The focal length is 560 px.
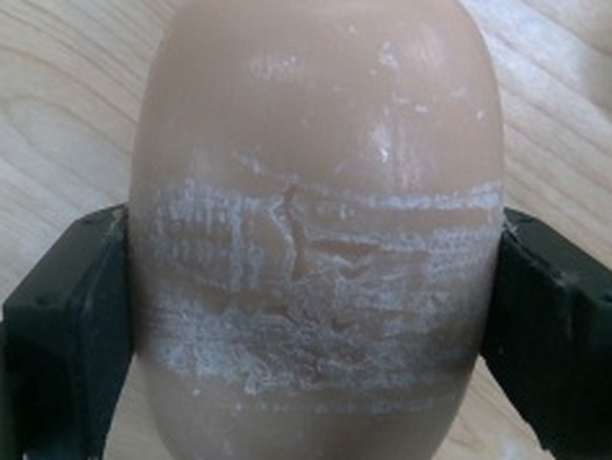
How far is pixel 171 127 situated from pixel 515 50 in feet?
0.28

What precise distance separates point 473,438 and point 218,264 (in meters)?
0.12

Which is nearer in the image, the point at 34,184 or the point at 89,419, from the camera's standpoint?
the point at 89,419

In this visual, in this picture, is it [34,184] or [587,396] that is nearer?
[587,396]

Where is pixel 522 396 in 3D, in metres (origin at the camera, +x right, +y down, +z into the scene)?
(0.031, 0.024, 0.083)

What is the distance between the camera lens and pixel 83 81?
0.12 m

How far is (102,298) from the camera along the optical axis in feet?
0.23

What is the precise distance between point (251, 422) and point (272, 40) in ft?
0.16

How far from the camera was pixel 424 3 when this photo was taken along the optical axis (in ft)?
0.22

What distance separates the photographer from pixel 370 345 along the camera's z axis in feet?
0.24

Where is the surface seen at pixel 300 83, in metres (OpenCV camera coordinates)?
(-0.001, -0.016, 0.062)

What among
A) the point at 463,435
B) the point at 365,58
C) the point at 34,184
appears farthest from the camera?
the point at 463,435

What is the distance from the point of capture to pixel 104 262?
2.77 inches

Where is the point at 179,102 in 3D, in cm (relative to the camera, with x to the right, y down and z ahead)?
(-1.5, -1.5, 6.6)

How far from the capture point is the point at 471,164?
68 millimetres

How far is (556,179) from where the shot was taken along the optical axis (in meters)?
0.13

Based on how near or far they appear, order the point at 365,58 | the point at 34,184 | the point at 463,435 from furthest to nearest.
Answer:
the point at 463,435 → the point at 34,184 → the point at 365,58

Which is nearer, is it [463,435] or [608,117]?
[608,117]

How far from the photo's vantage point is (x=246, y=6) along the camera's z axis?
0.07 metres

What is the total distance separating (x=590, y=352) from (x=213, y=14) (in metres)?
0.06

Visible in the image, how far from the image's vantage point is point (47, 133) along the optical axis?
12.0cm

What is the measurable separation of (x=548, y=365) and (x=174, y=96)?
0.06 meters

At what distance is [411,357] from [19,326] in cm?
4.8
